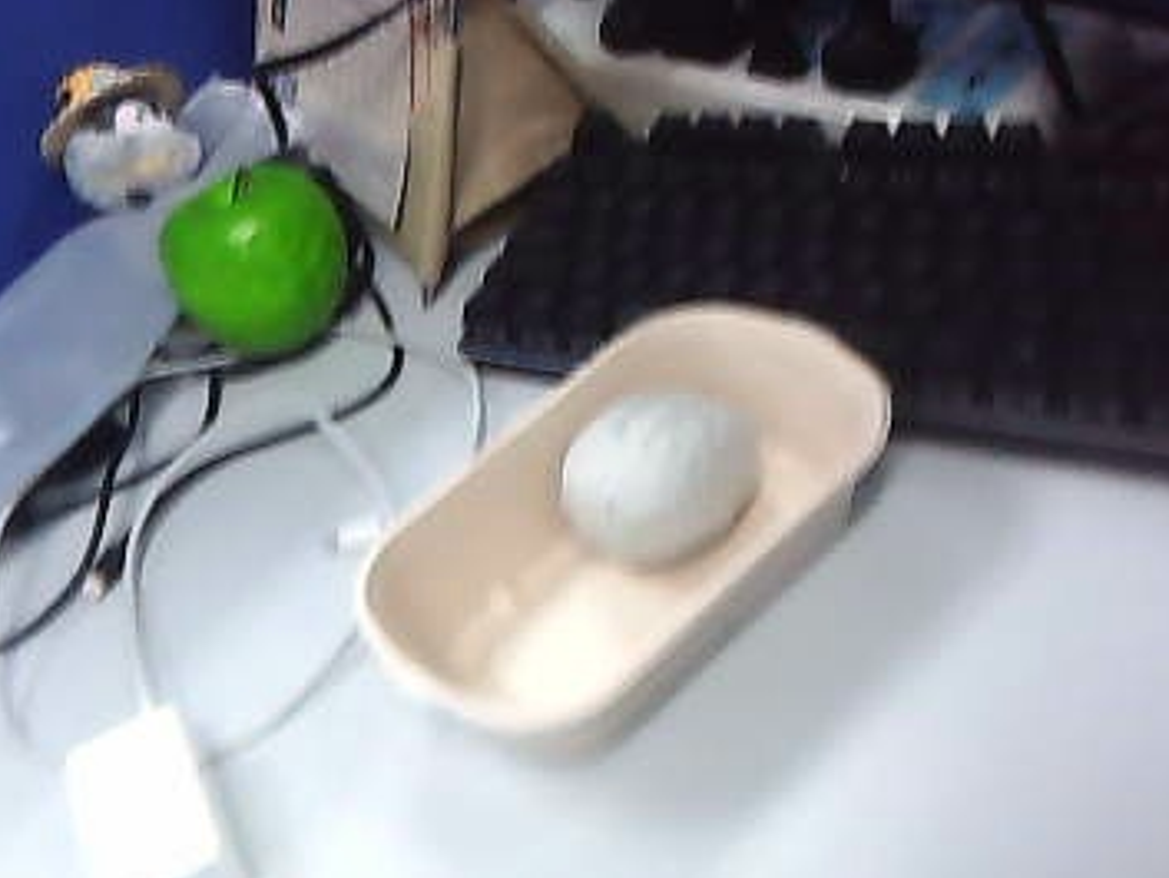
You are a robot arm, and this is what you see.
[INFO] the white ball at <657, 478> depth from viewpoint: 19.6 in
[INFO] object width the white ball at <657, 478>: 2.6 in
